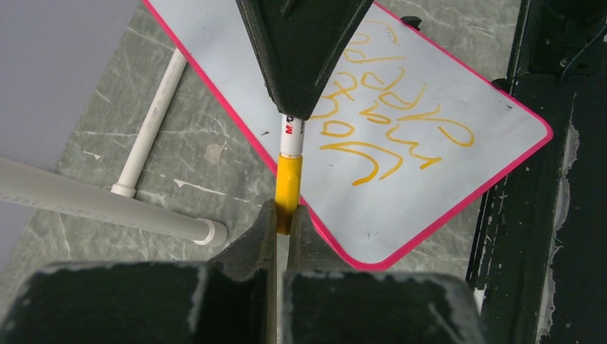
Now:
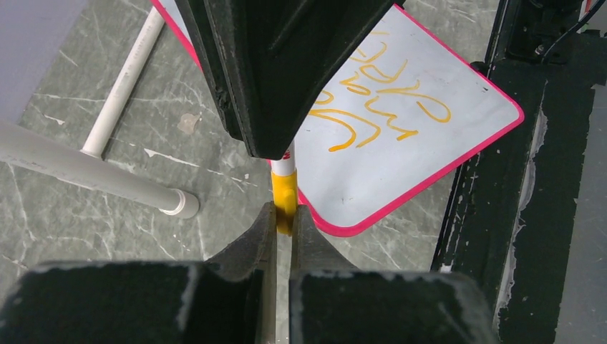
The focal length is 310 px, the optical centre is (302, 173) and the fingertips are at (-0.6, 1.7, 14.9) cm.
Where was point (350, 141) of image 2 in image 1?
[373, 173]
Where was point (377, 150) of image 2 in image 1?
[400, 180]
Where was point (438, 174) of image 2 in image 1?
[464, 202]
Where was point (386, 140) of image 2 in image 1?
[409, 169]
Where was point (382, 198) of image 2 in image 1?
[408, 231]
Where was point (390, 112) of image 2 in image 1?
[412, 140]
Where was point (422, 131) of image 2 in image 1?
[445, 157]
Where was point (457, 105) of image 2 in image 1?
[480, 127]
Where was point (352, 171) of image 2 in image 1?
[376, 205]
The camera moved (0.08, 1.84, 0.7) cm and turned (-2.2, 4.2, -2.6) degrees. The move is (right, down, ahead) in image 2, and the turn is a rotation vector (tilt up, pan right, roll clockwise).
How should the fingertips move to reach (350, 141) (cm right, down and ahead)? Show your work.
Same point in image 1: (373, 173)
Lens distortion: small
Without the rotation = (373, 173) rotated by (2.2, -4.2, 2.6) degrees = (350, 164)
Parallax in y = 164 - 141 = 23 px
Pixels from centre = 164 - 173 = -9 px
Depth = (focal length · move down - pixels from centre · move ahead) / parallax = (310 · 1.84 - (-9) · 0.7) / 23 = (570.4 - (-6.3)) / 23 = 576.7 / 23 = 25.1 cm
Right of the camera = (x - centre x) · depth / focal length = (350 - 302) · 25.1 / 310 = 3.9 cm
Down from the camera = (y - centre y) · depth / focal length = (141 - 173) · 25.1 / 310 = -2.6 cm
From the fingertips = (right, down, depth) - fingertips = (3.9, -2.6, 25.1) - (-0.6, 1.7, 14.9) = (4.5, -4.3, 10.2) cm
Would closing now pinch that exact spot? no
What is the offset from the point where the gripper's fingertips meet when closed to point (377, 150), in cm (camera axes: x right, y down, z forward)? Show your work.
Same point in image 1: (400, 180)
Lens distortion: small
Without the rotation = (400, 180) rotated by (2.2, -4.2, 2.6) degrees = (375, 172)
Parallax in y = 172 - 150 = 22 px
Pixels from centre = 172 - 173 = -1 px
Depth = (focal length · move down - pixels from centre · move ahead) / parallax = (310 · 1.84 - (-1) · 0.7) / 22 = (570.4 - (-0.7)) / 22 = 571.1 / 22 = 26.0 cm
Right of the camera = (x - centre x) · depth / focal length = (377 - 302) · 26.0 / 310 = 6.3 cm
Down from the camera = (y - centre y) · depth / focal length = (150 - 173) · 26.0 / 310 = -1.9 cm
From the fingertips = (right, down, depth) - fingertips = (6.3, -1.9, 26.0) - (-0.6, 1.7, 14.9) = (6.9, -3.6, 11.1) cm
Would closing now pinch that exact spot? no
